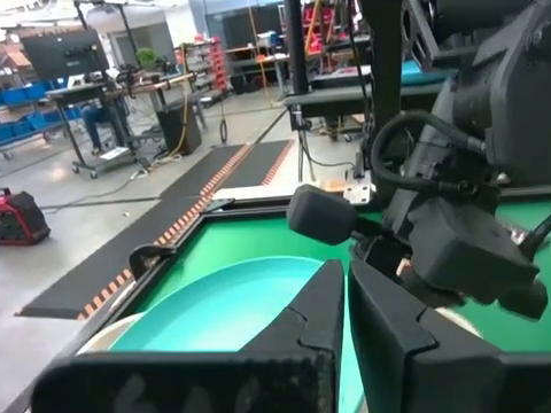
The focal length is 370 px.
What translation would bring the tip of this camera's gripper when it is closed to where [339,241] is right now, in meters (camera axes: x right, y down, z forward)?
(0.021, 0.003, 0.131)

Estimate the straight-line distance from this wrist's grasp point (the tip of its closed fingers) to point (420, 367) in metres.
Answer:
0.055

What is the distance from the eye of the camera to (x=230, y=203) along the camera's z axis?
2.678ft

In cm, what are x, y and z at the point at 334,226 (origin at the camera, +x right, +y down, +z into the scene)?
(3.8, 1.3, 23.6)

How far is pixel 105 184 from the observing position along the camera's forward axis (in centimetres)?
401.3

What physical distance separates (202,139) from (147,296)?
4504mm

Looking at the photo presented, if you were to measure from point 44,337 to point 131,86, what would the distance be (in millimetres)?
3017

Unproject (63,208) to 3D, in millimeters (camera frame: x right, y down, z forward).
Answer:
(-1940, 18, 3613)

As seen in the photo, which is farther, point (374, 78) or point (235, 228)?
point (235, 228)

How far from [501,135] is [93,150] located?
5140 mm

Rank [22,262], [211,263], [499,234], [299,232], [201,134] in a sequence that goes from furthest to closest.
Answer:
[201,134], [22,262], [211,263], [299,232], [499,234]

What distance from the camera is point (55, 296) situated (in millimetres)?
2263

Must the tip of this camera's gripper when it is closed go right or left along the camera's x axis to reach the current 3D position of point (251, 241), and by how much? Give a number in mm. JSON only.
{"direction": "left", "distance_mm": 61}

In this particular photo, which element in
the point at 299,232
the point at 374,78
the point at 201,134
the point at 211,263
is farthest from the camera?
the point at 201,134

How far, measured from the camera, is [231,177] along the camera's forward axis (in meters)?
3.449

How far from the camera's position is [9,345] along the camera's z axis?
1940 mm

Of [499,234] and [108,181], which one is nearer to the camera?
[499,234]

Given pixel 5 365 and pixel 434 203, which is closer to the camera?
pixel 434 203

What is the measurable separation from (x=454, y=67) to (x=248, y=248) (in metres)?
0.493

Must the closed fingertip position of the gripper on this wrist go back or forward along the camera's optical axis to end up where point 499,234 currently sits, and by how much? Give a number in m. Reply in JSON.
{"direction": "forward", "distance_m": 0.087}

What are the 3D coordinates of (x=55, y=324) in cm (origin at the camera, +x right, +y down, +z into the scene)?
(-112.9, 61.0, 201.9)

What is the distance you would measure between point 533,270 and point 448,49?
139 millimetres

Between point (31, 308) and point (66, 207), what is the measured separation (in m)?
1.634

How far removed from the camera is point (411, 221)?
0.225 metres

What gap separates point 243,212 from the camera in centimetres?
76.8

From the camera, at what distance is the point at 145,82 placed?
4342 millimetres

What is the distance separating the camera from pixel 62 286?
2.355 m
